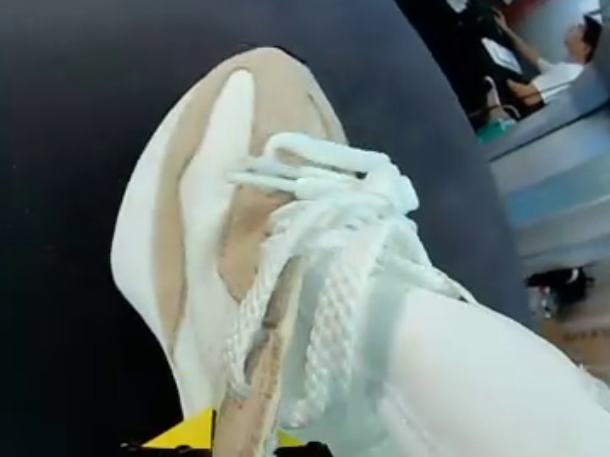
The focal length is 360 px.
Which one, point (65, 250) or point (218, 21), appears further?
point (218, 21)

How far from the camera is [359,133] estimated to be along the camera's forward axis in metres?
0.305

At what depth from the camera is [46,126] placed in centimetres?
17.2

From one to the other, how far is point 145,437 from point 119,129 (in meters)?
0.184

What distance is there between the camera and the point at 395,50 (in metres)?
0.394

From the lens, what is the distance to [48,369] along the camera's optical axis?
0.138 m

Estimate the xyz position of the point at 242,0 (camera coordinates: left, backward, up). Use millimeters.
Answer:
(47, -292, 220)

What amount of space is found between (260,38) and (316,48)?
0.195 feet

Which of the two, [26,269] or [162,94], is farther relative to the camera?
[162,94]

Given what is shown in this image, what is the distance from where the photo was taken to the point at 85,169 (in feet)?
0.588

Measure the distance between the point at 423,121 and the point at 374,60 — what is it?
83 mm

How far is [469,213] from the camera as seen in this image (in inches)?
14.49

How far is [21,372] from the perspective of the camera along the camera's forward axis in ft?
0.423

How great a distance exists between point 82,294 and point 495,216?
0.432 metres

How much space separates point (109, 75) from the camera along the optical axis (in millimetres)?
203

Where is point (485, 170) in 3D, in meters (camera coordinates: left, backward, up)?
(-0.235, -0.420, 0.078)

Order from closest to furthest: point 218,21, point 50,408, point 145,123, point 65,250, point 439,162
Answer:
1. point 50,408
2. point 65,250
3. point 145,123
4. point 218,21
5. point 439,162
